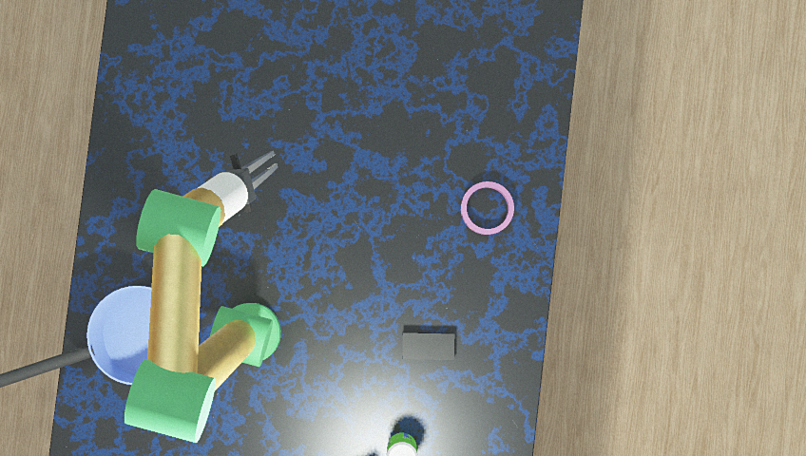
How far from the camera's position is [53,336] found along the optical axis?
9.202 ft

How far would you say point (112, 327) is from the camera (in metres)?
2.175

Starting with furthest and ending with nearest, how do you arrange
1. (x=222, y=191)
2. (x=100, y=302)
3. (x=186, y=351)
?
1. (x=100, y=302)
2. (x=222, y=191)
3. (x=186, y=351)

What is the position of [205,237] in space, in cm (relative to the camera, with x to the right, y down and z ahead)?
(-25.3, 1.3, 155.7)

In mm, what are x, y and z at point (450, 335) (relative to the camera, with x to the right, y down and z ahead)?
(83, 191, 2153)

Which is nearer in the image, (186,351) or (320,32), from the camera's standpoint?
(186,351)

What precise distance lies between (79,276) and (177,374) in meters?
0.788

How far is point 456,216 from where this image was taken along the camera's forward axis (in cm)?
219.0

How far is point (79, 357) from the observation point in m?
2.080

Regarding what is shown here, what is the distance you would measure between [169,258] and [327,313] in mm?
670

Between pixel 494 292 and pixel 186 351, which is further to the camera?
pixel 494 292

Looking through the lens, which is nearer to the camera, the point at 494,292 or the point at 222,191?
the point at 222,191

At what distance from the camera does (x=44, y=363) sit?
2.069 meters

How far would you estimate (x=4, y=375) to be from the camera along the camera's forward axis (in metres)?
2.055

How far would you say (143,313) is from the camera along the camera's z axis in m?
2.176

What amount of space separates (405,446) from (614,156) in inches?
42.14

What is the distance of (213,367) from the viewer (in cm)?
162.8

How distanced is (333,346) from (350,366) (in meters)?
0.047

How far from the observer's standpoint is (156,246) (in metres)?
1.564

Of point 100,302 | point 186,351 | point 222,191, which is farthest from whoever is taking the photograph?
point 100,302

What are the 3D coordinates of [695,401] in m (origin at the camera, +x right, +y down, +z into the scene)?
(0.675, 0.401, 2.804)

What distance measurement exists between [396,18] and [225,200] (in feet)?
2.261

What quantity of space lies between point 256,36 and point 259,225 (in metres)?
0.344
